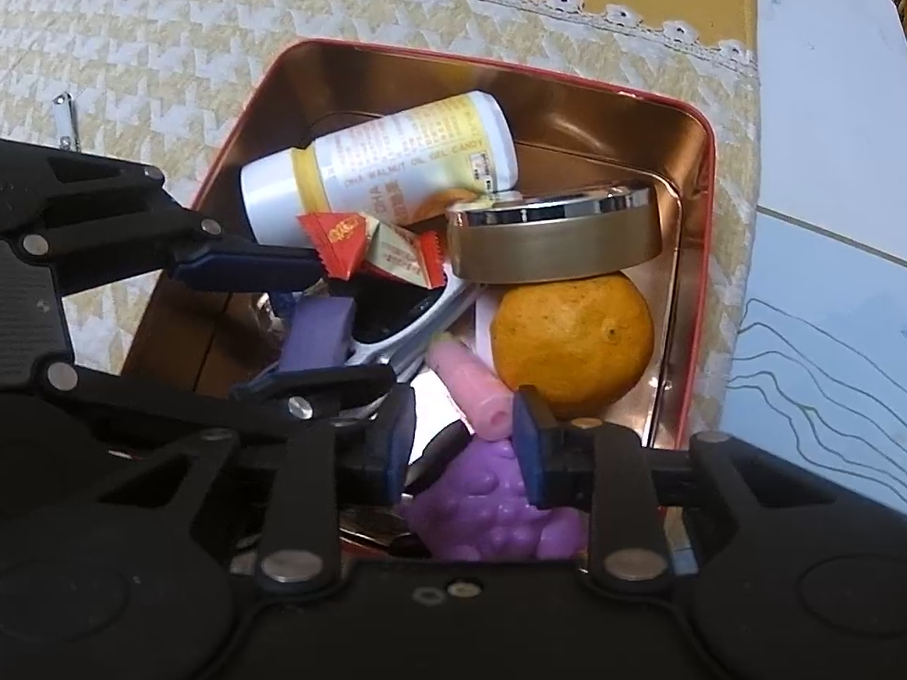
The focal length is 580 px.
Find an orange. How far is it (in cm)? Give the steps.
Location: (575, 341)
Opposite edges: (493, 358), (653, 337)
Size in pixels = √((653 - 493)² + (358 - 337)²) = 161 px
Actual size ≈ 4.9 cm
Depth = focal length × actual size / size in pixels = 580 × 4.9 / 161 = 17.7 cm
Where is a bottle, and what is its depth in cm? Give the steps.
Location: (384, 168)
Opposite edges: (246, 213), (510, 137)
Size in pixels = √((510 - 246)² + (213 - 137)²) = 275 px
Actual size ≈ 10.3 cm
Depth = focal length × actual size / size in pixels = 580 × 10.3 / 275 = 21.7 cm
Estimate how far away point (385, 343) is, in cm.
19.8
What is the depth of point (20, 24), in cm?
36.4
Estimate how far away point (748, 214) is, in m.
0.25
